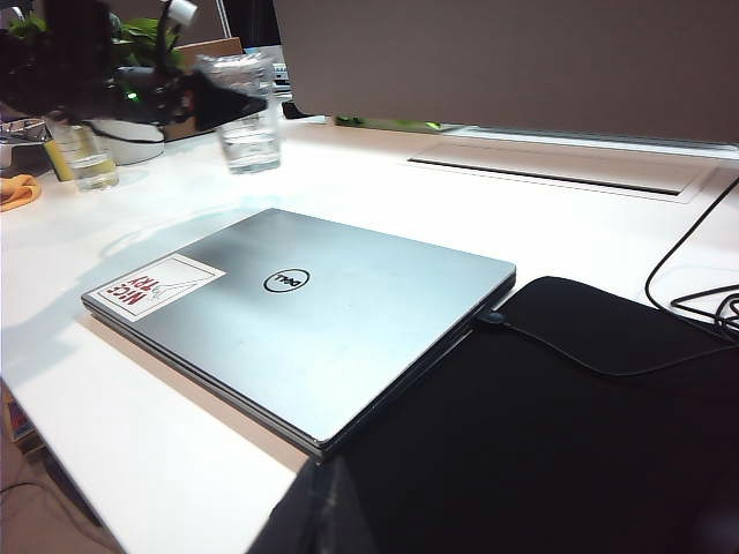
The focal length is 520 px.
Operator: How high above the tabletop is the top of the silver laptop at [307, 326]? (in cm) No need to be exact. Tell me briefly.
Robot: It reaches 2 cm.
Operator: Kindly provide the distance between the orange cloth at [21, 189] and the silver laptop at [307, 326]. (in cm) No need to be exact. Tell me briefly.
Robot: I get 74 cm.
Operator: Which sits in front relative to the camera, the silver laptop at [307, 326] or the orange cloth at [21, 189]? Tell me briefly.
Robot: Should be the silver laptop.
